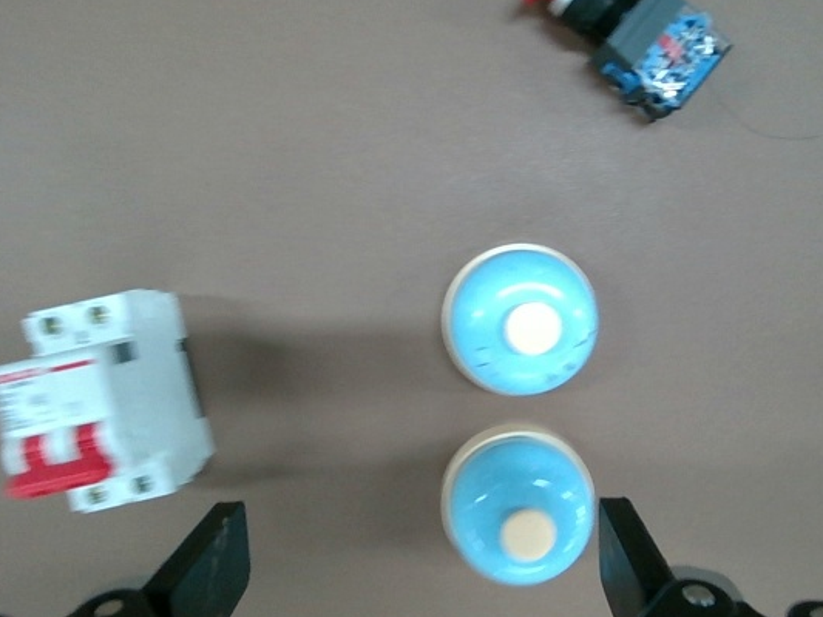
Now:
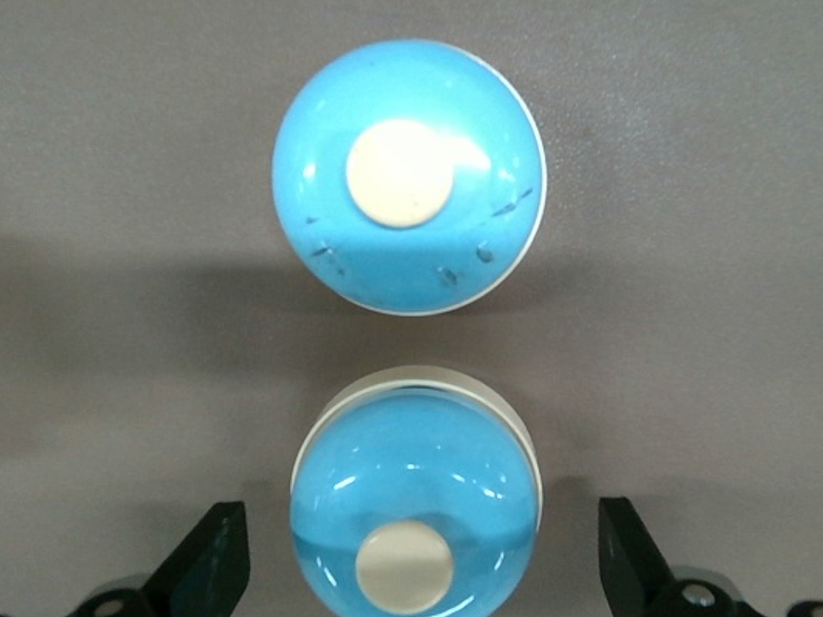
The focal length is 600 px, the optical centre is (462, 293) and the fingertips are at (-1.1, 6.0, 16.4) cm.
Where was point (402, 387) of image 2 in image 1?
[515, 436]
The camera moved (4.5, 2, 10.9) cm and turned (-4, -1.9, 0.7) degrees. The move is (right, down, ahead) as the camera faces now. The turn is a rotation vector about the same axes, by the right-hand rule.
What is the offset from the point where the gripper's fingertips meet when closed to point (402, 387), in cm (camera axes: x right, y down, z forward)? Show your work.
Match in image 1: (515, 436)
Lens distortion: small
With the camera's turn undone = (515, 436) rotated by (4, 1.9, -0.7) degrees = (536, 392)
Disparity in x = 536 - 402 = 134 px
Pixels from centre = 536 - 462 = 74 px
Depth = (focal length * move right - pixels from centre * move ahead) / disparity = (600 * 4.5 - 74 * 10.9) / 134 = (2700 - 806.6) / 134 = 1893.4 / 134 = 14.1 cm
Right of the camera = (x - centre x) * depth / focal length = (402 - 462) * 14.1 / 600 = -1.4 cm
Down from the camera = (y - centre y) * depth / focal length = (387 - 293) * 14.1 / 600 = 2.2 cm
From the fingertips = (right, down, depth) - fingertips = (-1.4, 2.2, 14.1) - (-1.1, 6.0, 16.4) = (-0.3, -3.8, -2.3) cm
Between the fingers? no
